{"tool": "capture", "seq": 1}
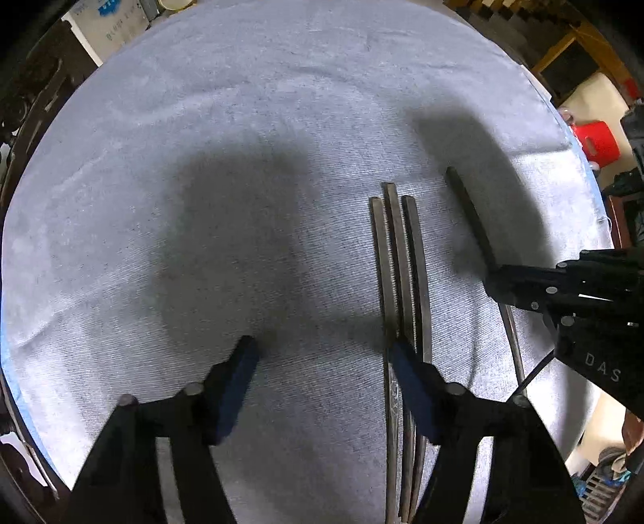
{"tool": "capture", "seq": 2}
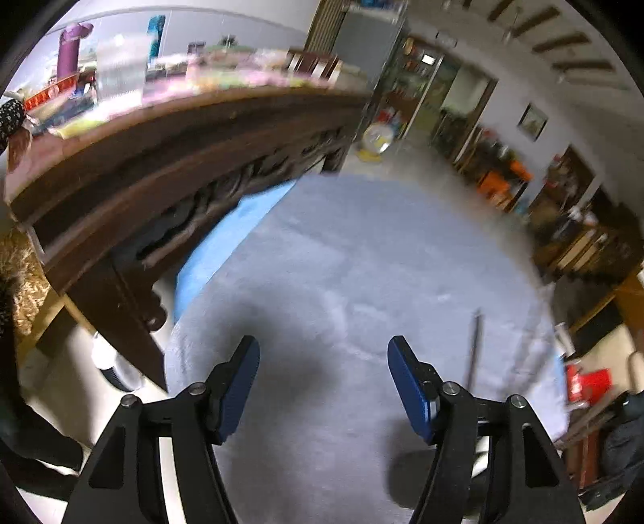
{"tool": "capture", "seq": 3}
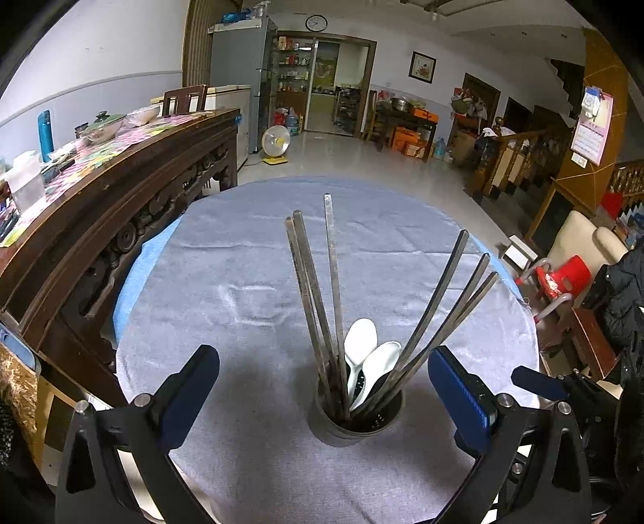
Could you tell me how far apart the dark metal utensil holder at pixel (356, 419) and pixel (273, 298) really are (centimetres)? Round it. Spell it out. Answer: twenty-three centimetres
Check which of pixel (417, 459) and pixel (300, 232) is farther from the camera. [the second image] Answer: pixel (300, 232)
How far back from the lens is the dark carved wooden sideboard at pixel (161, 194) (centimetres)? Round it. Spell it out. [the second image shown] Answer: twenty-two centimetres
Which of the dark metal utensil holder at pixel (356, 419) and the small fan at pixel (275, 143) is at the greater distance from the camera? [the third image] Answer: the small fan
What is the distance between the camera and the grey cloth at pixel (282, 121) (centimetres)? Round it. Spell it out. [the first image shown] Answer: twelve centimetres
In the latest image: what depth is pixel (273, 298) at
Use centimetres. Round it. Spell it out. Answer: thirty-nine centimetres
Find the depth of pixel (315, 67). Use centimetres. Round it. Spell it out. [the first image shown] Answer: thirteen centimetres
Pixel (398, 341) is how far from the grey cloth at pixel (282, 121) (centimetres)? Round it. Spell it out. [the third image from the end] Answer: thirteen centimetres
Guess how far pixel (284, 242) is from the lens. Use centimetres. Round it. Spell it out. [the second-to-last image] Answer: thirty-seven centimetres
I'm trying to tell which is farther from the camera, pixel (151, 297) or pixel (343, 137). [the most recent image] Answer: pixel (343, 137)
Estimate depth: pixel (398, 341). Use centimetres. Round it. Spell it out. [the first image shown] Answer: eleven centimetres
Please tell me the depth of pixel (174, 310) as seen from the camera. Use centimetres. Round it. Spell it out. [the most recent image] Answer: thirty-four centimetres
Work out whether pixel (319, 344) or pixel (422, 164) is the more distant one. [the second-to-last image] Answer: pixel (422, 164)
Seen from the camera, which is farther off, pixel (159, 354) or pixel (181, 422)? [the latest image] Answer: pixel (159, 354)
